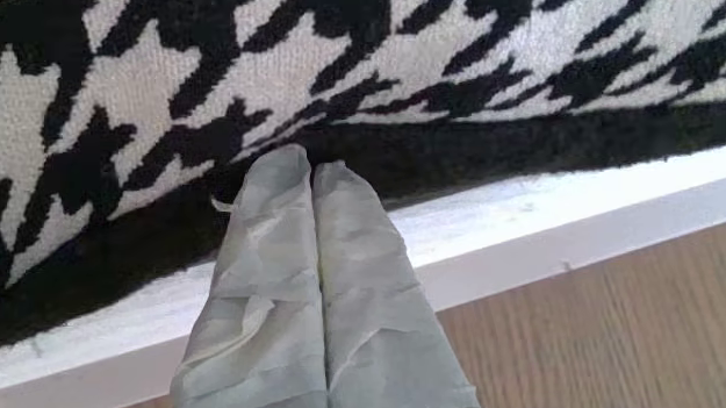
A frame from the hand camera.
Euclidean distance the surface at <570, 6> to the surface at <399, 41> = 30 mm.
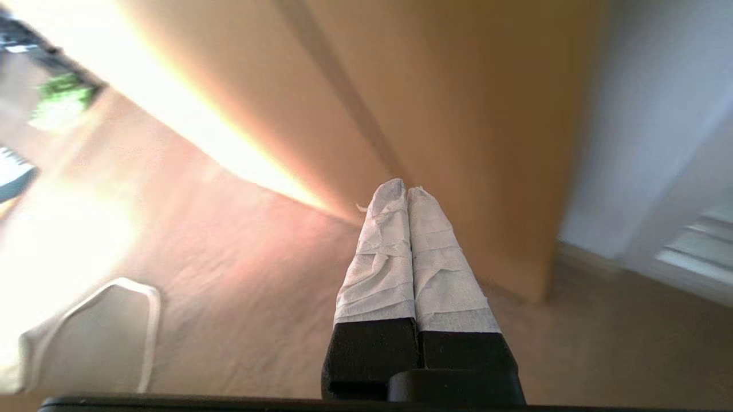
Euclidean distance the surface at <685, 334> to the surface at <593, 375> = 150 mm.
